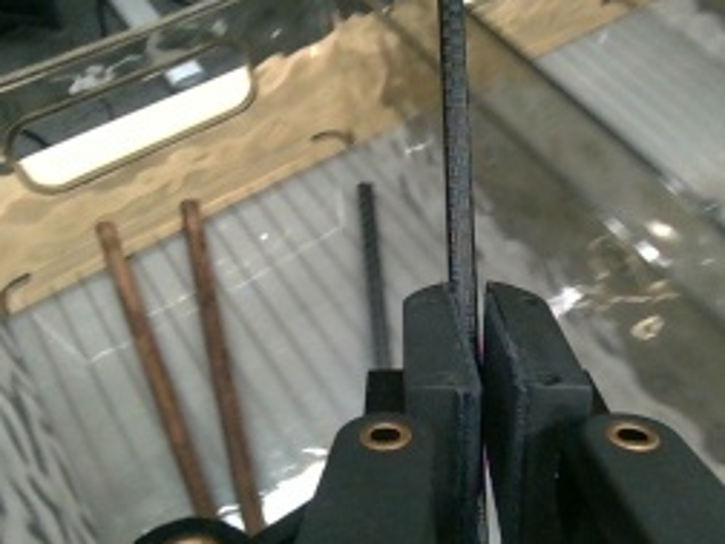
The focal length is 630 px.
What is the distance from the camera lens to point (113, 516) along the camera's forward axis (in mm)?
192

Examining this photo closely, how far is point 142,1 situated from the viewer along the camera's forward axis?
148.1cm

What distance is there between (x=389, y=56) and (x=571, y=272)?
0.10m

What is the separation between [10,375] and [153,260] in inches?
2.47

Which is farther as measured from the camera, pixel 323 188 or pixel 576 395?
pixel 323 188

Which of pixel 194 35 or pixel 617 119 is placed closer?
pixel 194 35

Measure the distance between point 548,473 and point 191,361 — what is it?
164 mm

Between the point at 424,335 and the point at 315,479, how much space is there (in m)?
0.12

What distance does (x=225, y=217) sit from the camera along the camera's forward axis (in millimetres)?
251

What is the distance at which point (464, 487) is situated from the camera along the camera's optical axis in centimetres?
7.9

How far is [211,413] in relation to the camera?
0.681 feet

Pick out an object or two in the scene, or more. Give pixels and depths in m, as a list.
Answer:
- bin [136,110]: 0.228 m

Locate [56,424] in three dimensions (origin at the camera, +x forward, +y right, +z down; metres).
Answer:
(0.209, -0.099, 0.050)

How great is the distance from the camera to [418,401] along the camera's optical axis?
3.04 inches

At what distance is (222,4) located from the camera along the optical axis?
0.21m

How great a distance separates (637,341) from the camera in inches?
6.58

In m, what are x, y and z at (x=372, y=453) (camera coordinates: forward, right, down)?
(0.067, 0.001, 0.020)
